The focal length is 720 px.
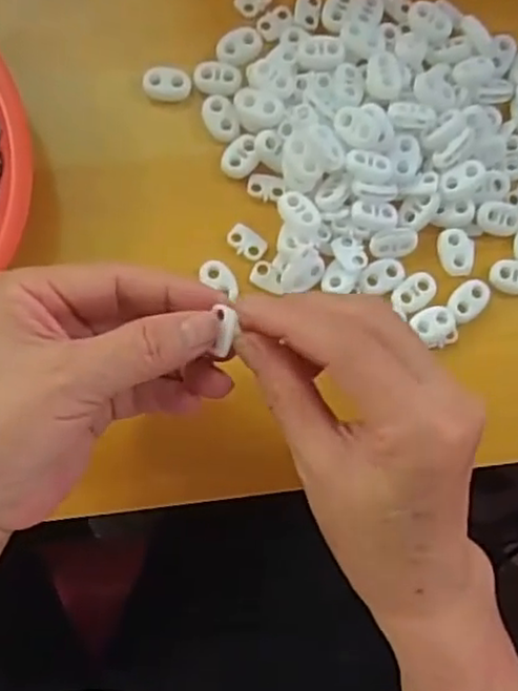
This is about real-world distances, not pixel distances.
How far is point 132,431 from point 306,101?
169 mm

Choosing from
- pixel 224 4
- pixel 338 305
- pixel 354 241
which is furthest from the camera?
pixel 224 4

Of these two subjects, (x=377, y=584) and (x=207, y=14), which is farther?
(x=207, y=14)

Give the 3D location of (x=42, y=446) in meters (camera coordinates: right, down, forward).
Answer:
(-0.071, 0.033, 0.235)

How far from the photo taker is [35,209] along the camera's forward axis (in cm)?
34.1

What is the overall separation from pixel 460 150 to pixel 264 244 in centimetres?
10.0

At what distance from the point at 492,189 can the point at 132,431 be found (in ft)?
0.663

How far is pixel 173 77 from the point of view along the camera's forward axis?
350 mm

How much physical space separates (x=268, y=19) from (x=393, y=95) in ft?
0.244

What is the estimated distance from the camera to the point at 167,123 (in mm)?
353

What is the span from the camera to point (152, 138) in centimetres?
35.3

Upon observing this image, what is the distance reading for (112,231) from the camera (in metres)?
0.344

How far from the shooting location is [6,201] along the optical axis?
319mm

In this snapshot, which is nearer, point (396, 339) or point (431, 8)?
point (396, 339)

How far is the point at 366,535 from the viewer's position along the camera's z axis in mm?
254

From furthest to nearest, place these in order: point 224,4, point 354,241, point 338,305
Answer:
point 224,4, point 354,241, point 338,305

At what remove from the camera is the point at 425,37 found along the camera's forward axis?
357 mm

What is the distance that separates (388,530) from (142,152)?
0.700 feet

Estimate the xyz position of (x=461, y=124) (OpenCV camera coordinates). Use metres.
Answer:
(0.094, -0.102, 0.341)

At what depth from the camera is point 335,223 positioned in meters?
0.335

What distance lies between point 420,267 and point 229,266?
90mm

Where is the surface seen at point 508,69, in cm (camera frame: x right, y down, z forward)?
(12.1, -13.4, 36.0)

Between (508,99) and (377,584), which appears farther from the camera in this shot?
(508,99)
